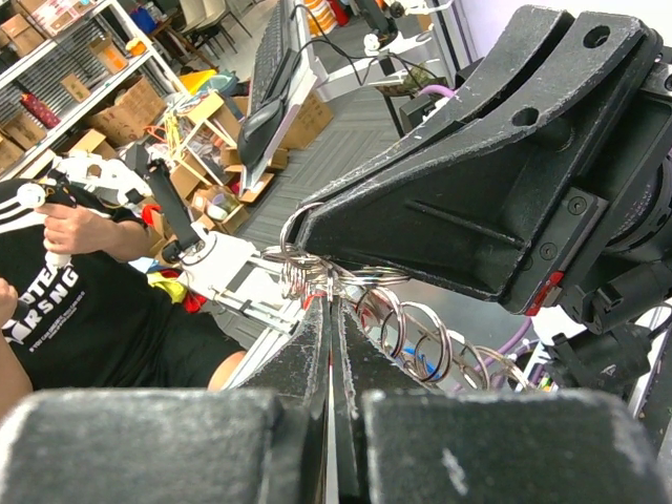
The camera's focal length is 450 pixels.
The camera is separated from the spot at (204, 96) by 312.0 cm.
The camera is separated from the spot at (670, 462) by 45.8 cm.
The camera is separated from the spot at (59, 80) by 294.9 cm.
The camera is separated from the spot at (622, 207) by 15.4 cm.
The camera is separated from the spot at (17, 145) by 280.7 cm.
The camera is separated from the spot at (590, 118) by 14.4 cm.
